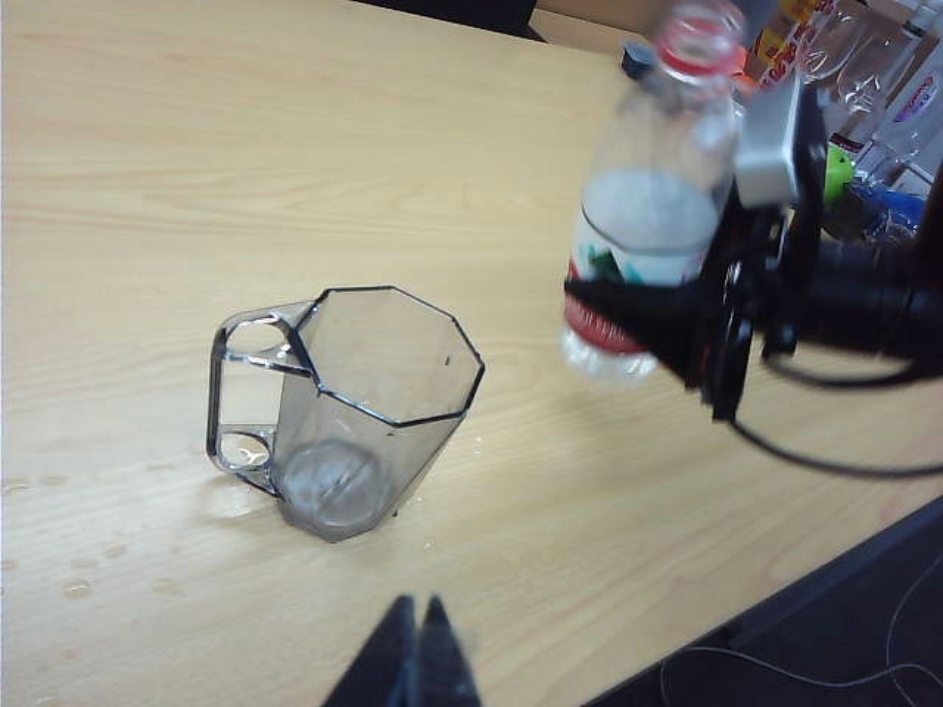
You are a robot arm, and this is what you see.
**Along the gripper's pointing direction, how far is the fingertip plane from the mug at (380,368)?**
214 mm.

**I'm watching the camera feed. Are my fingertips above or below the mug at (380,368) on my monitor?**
Below.

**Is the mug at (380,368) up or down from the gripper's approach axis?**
Down.

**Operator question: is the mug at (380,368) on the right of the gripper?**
No.

